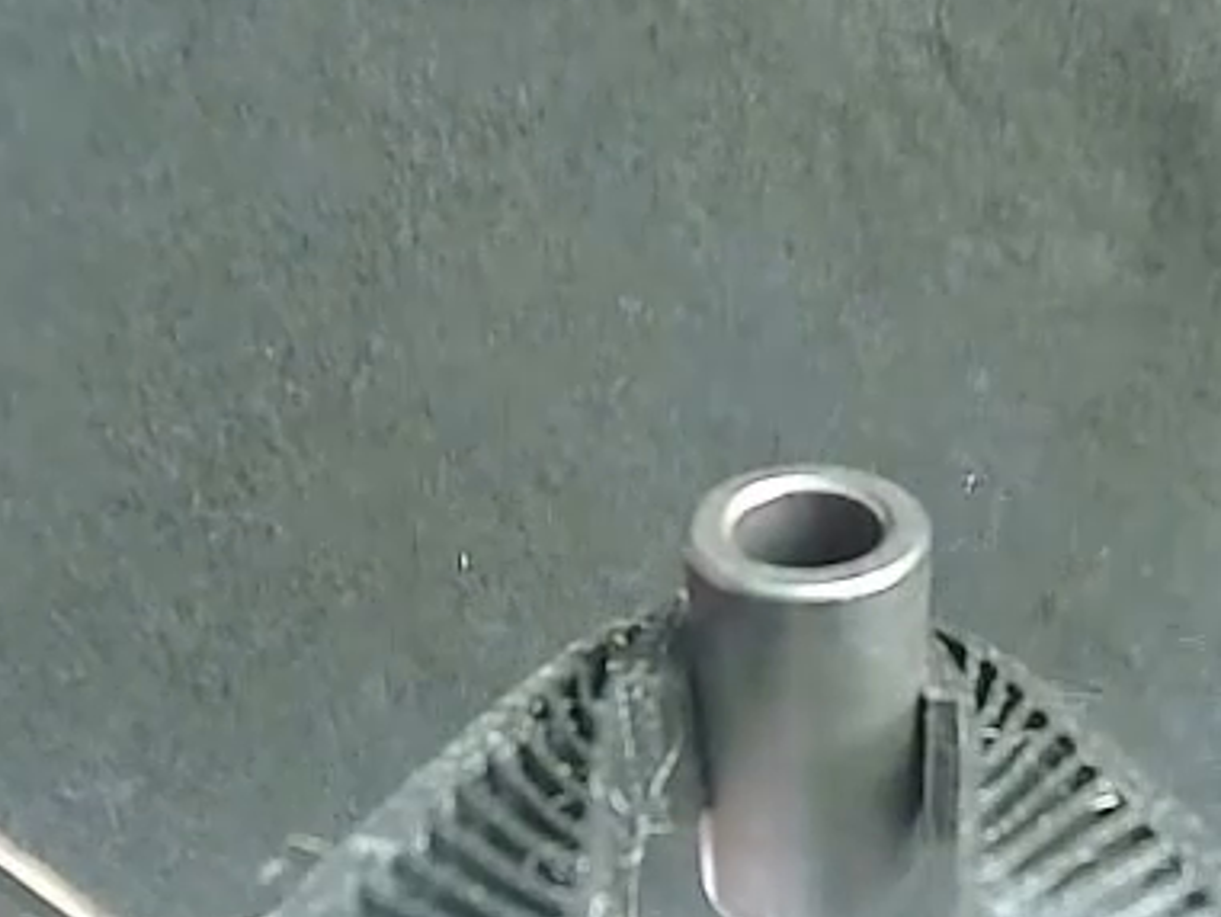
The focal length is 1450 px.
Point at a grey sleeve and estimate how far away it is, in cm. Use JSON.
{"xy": [805, 614], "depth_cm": 10.7}
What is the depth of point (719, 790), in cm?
12.1
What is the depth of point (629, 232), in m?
0.246
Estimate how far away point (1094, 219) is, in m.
0.258
